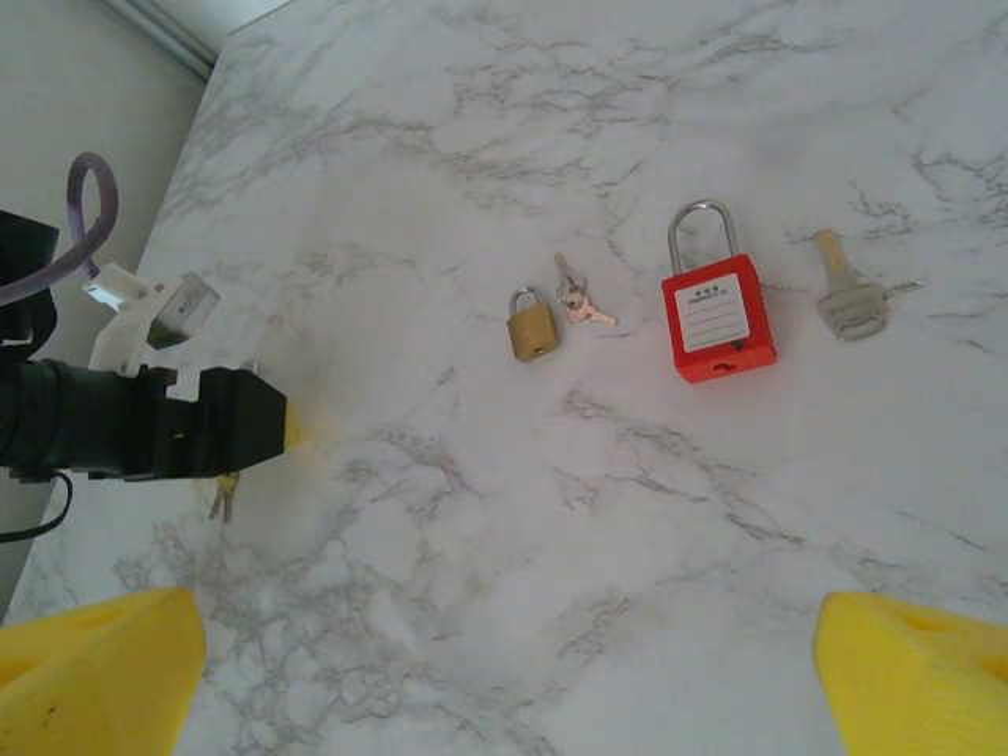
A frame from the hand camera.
Question: From the camera's view, can you rule out the red padlock at column 718, row 323 being to the left of the small brass padlock at column 529, row 326?
Answer: yes

Question: If a vertical crop line were drawn between the small brass padlock at column 529, row 326 and the red padlock at column 718, row 323, which side, right or left, should you keep to retain the small brass padlock at column 529, row 326?
Answer: left

